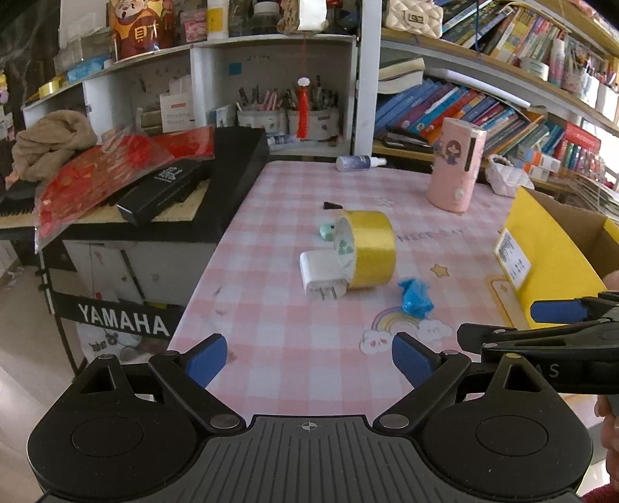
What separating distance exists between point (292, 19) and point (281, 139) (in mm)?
327

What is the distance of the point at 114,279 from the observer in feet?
3.259

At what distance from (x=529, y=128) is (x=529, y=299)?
0.624 metres

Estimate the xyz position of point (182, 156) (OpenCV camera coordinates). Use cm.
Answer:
(-25.9, -22.2, 50.9)

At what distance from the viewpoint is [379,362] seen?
24.9 cm

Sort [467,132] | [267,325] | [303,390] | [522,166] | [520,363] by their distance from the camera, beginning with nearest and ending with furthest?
1. [520,363]
2. [303,390]
3. [267,325]
4. [467,132]
5. [522,166]

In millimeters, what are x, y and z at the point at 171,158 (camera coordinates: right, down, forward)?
(-272, -212, 489)

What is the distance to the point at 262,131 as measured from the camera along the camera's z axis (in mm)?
610

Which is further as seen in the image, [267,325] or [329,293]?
[329,293]

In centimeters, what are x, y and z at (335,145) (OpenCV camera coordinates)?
(6.6, -33.3, 74.0)

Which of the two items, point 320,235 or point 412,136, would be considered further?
point 412,136

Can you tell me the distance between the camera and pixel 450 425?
55 millimetres

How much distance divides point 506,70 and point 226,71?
798mm

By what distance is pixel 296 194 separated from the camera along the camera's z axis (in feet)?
1.640

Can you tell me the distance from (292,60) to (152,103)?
495mm

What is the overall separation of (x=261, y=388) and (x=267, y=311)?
0.088m

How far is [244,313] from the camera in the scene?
29.1 centimetres

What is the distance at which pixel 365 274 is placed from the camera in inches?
10.96

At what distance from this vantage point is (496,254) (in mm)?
381

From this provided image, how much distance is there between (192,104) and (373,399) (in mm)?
774

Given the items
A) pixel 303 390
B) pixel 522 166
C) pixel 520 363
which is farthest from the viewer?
pixel 522 166

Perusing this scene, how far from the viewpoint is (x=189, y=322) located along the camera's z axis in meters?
0.276

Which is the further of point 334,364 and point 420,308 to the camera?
point 420,308
